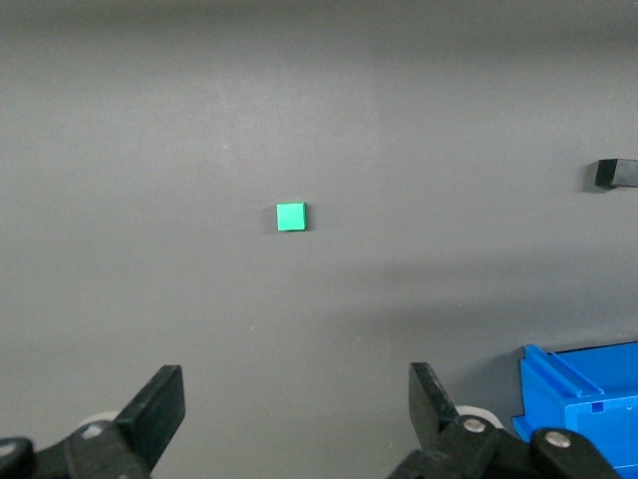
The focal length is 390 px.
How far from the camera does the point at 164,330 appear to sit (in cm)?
58.2

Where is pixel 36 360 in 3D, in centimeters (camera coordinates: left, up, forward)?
(44.3, -18.1, 59.4)

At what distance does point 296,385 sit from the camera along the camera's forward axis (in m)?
0.590

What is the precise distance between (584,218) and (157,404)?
1.988ft

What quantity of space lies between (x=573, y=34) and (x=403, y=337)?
47.5 centimetres

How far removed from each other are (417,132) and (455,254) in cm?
18.2

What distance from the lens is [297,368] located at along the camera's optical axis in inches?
23.08

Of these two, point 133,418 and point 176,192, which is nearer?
point 133,418

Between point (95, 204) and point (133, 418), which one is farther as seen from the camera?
point (95, 204)

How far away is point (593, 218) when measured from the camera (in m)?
0.546

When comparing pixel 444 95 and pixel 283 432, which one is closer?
pixel 444 95

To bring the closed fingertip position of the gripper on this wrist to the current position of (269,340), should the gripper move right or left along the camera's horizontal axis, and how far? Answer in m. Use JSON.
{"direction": "left", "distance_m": 0.069}

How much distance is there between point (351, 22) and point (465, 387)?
21.61 inches

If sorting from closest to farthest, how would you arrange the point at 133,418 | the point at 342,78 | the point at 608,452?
the point at 133,418, the point at 342,78, the point at 608,452

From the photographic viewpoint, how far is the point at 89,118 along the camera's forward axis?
1.762ft

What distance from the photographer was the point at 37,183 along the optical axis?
0.553m

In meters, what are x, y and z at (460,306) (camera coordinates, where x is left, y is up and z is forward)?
(-0.203, -0.093, 0.568)

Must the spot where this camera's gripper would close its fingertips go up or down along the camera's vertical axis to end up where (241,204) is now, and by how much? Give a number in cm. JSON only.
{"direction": "up", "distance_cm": 11.9}

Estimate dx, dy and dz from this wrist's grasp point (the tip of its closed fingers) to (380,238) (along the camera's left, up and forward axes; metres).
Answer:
(-0.094, 0.071, 0.391)

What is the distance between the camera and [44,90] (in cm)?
53.2

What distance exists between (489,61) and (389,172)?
19.8 cm

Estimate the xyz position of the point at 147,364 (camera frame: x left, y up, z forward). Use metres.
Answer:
(0.269, -0.185, 0.589)

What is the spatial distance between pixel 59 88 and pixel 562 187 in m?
0.717

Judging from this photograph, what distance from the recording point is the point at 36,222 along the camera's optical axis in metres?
0.561

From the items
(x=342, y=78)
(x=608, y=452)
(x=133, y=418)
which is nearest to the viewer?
(x=133, y=418)

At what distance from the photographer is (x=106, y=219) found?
21.95 inches

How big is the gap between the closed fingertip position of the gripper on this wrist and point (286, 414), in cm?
48.0
